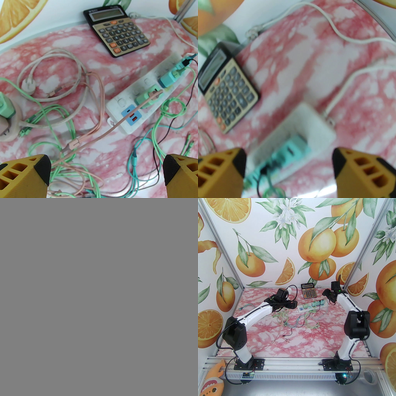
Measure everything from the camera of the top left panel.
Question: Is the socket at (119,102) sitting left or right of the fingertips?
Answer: right

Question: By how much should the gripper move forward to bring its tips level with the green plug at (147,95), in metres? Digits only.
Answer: 0.158

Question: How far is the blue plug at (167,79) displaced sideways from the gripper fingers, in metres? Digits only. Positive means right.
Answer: +0.152

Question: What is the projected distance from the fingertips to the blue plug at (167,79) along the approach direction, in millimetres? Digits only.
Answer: 191

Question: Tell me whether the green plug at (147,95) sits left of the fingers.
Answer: no

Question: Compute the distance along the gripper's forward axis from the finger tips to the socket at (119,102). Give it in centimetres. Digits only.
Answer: 17.6

